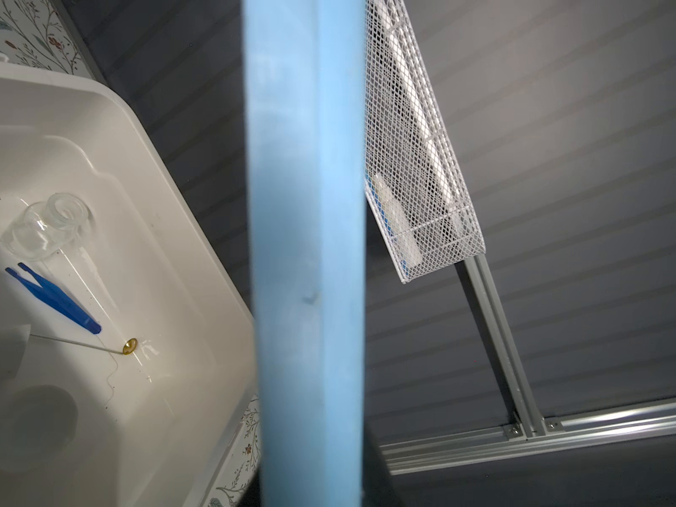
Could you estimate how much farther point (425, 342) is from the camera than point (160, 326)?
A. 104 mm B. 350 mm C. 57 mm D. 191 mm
D.
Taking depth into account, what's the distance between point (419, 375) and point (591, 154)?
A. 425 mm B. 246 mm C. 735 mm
A.
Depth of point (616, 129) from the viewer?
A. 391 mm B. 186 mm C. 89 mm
A.
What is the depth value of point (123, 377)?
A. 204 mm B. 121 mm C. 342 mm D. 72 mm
C.
